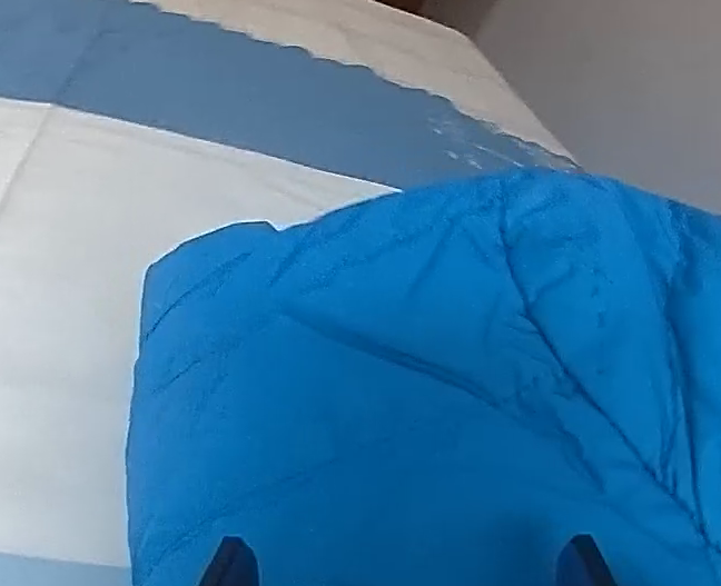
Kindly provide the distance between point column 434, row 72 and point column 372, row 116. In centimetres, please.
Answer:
Roughly 29.4 centimetres.
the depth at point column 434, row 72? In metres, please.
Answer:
Roughly 0.888 metres.
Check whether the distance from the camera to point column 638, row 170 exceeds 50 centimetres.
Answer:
Yes.
